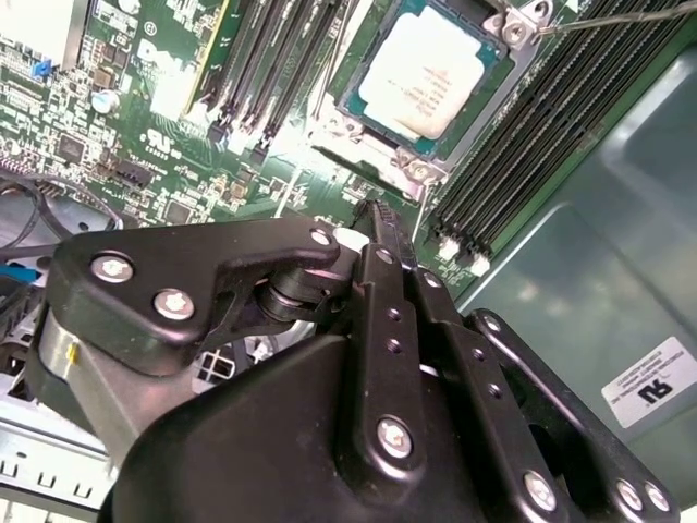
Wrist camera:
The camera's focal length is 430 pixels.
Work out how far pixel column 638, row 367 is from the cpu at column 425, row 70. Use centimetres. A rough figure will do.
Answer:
About 14 centimetres.
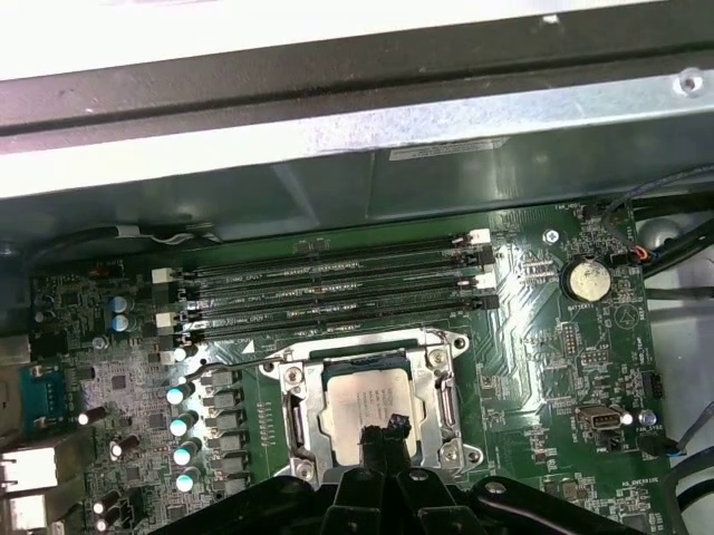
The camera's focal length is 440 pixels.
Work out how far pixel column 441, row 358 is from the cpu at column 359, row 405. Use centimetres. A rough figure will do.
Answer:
About 5 centimetres.
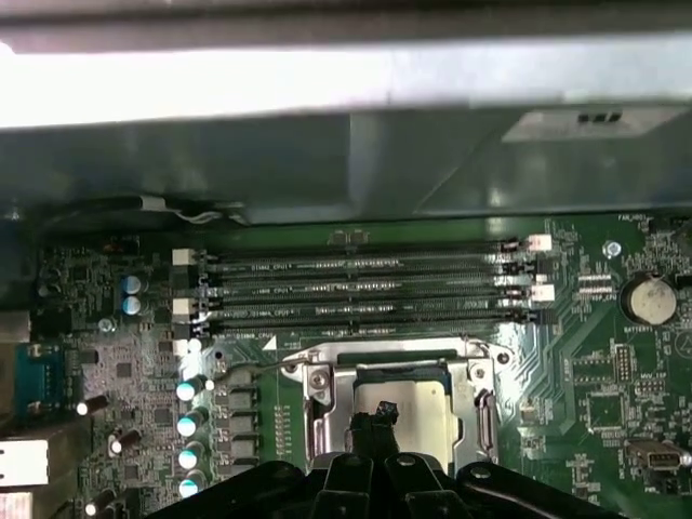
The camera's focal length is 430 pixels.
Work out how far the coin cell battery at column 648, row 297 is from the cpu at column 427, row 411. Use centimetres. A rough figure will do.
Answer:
About 11 centimetres.
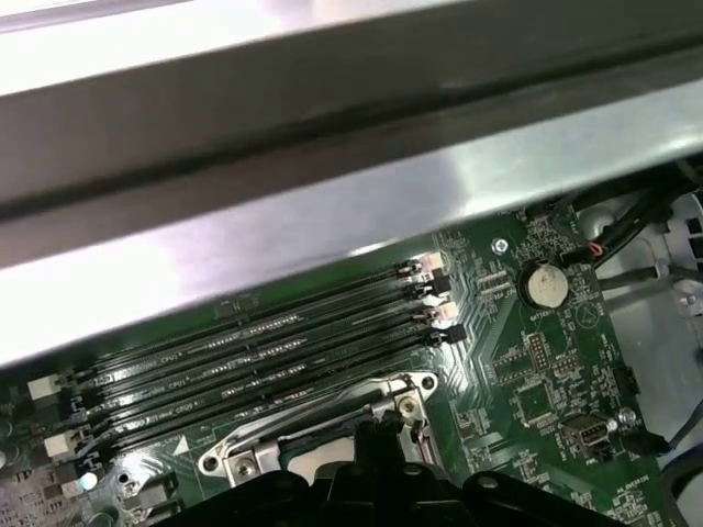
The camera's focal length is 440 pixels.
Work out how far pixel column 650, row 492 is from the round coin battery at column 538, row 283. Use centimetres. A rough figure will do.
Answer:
About 12 centimetres.
